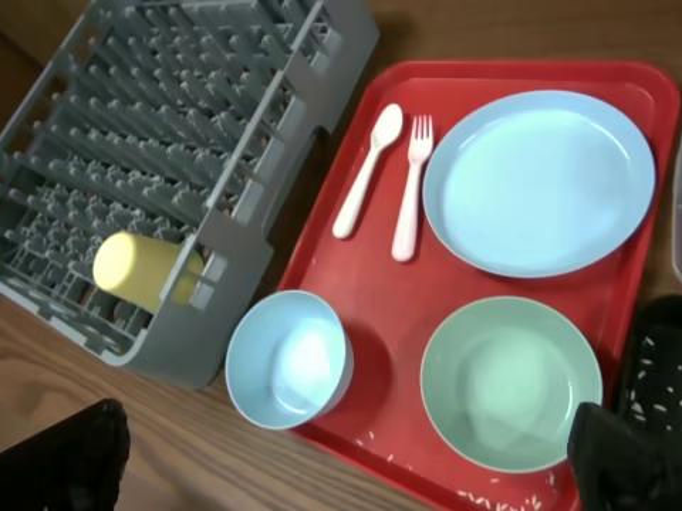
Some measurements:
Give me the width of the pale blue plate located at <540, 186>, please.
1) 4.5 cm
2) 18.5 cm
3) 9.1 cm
2
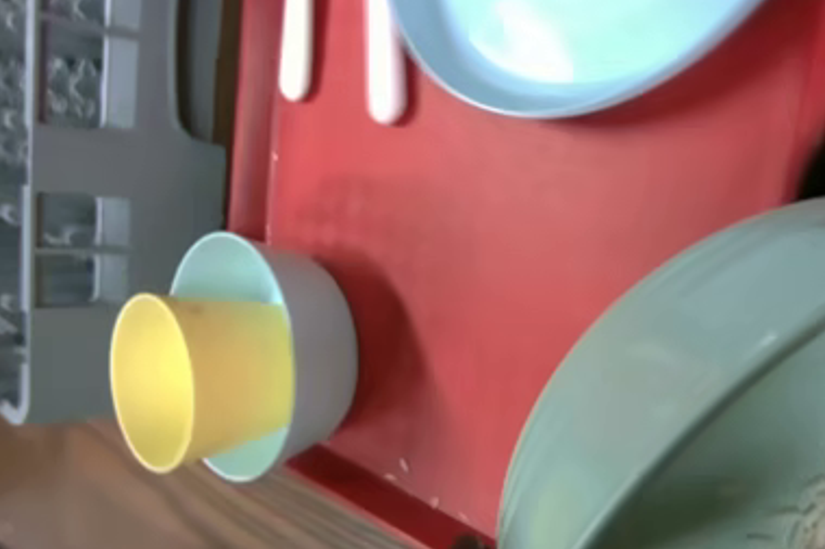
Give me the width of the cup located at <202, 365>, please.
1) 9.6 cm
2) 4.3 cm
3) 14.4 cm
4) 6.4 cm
4
